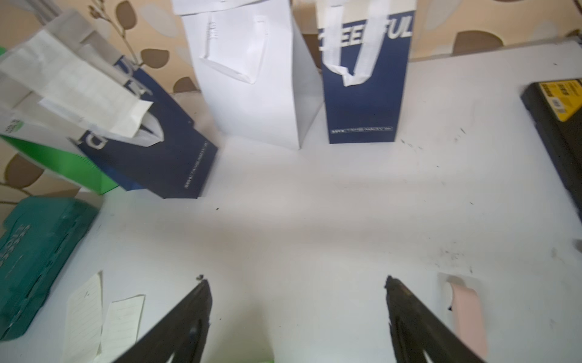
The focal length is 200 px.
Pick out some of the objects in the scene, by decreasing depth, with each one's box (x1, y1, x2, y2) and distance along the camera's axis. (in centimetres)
green object: [1, 136, 118, 195], 45.1 cm
navy blue paper bag: [77, 56, 217, 198], 39.3 cm
small paper note: [63, 273, 102, 363], 35.4 cm
white paper bag: [173, 0, 323, 149], 35.3 cm
small paper note: [94, 295, 145, 363], 33.7 cm
navy blue paper bag: [316, 0, 416, 143], 28.1 cm
pink object: [450, 283, 487, 359], 24.0 cm

